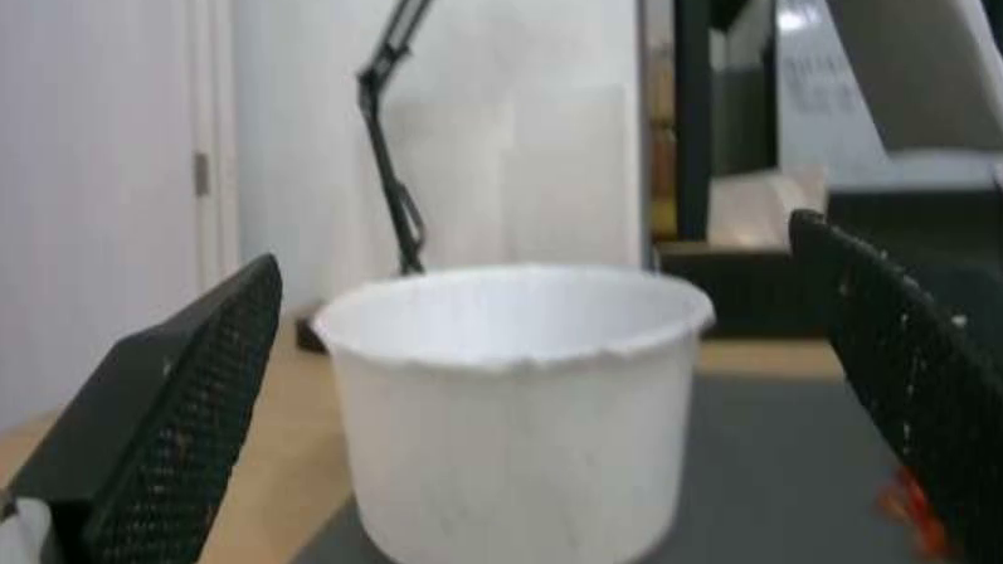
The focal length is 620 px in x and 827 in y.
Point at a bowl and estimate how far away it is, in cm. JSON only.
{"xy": [512, 419], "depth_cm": 30.2}
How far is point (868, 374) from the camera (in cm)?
9.2
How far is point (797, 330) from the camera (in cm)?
68.7
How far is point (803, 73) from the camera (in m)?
2.290
